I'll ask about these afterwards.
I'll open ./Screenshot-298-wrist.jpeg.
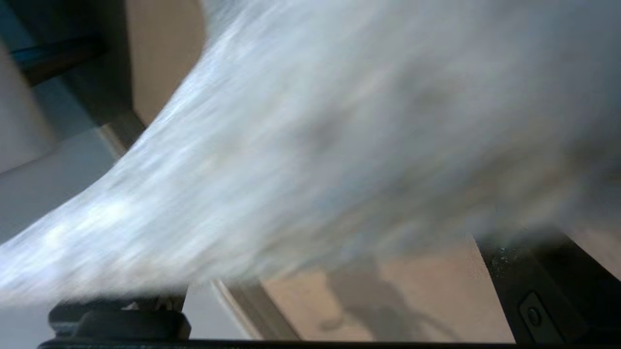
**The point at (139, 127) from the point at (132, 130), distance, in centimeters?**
1.2

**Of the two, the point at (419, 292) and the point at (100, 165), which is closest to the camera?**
point at (419, 292)

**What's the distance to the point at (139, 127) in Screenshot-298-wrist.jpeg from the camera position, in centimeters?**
52.9

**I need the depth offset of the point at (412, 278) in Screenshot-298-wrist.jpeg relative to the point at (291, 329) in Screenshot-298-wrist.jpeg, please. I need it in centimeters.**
-29.2

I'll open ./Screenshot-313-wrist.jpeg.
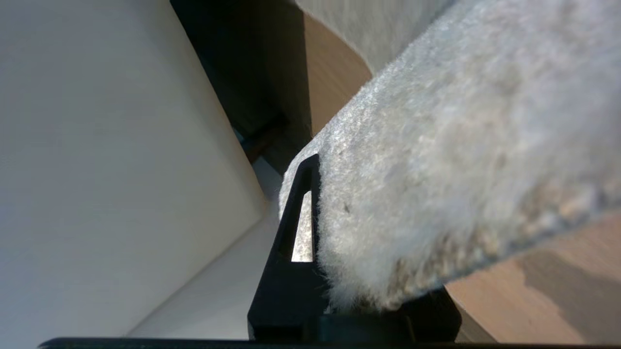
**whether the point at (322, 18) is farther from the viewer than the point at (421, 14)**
Yep.

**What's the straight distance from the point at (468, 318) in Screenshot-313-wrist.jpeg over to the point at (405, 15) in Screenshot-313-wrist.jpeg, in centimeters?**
55.0

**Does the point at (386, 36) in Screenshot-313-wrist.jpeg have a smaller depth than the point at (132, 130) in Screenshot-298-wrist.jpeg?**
Yep.

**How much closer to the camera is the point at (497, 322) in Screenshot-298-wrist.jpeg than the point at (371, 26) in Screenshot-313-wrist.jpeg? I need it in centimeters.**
3.9

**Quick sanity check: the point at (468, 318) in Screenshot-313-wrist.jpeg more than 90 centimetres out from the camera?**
Nope.

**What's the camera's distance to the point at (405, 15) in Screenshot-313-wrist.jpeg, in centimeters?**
23.2

